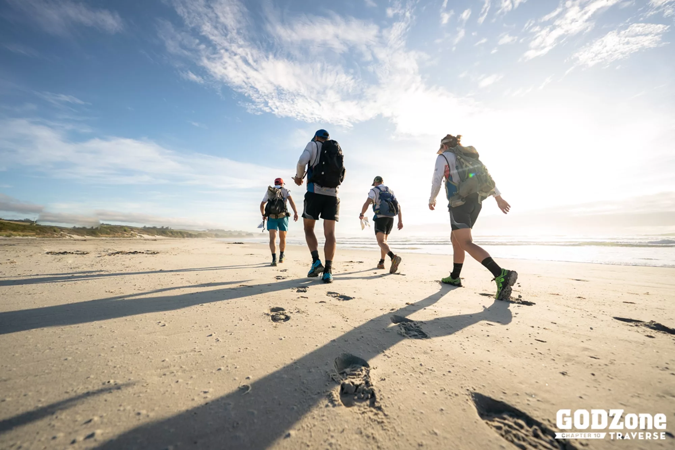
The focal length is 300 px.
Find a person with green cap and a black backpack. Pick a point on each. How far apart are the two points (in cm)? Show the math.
Person with green cap: pixel (467, 207), depth ≈ 297.9 cm
Black backpack: pixel (328, 166), depth ≈ 314.6 cm
Difference in the image plane ≈ 146.4 cm
Depth difference = 314.6 - 297.9 = 16.7 cm
Distance = sqrt(difference in the image plane^2 + depth difference^2) = sqrt(146.4^2 + 16.7^2) = 147.3 cm
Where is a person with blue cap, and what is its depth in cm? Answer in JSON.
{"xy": [321, 198], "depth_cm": 323.8}
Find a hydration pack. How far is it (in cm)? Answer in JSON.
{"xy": [469, 176], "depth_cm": 294.1}
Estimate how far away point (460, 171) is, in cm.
300.7
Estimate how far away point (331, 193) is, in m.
3.25
